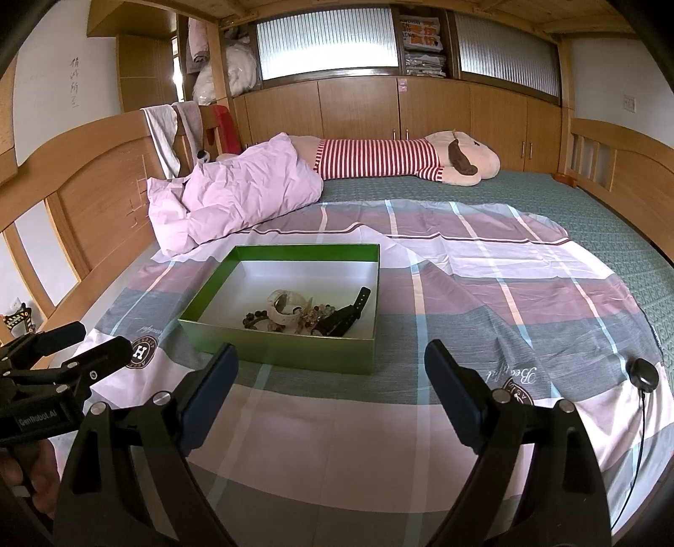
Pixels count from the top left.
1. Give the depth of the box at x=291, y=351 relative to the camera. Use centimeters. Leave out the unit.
30.4
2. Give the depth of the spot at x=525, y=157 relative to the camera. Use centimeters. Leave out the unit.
105.9
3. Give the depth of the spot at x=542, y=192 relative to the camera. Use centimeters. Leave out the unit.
81.9
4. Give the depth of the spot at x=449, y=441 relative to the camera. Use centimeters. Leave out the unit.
21.8
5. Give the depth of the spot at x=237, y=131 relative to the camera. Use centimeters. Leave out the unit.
115.2
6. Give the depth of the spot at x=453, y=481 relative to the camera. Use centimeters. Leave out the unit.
17.8
